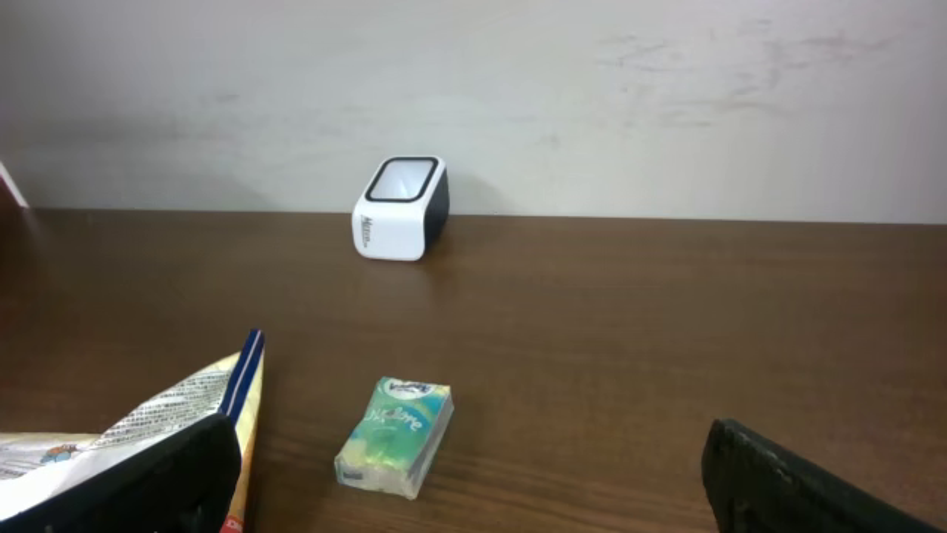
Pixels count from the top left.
I need the approach-axis distance from the fingertips to the green pack @ <382, 459>.
132 mm

What lateral offset separates the green pack @ <382, 459> from the gripper's fingertips?
Left 51 mm

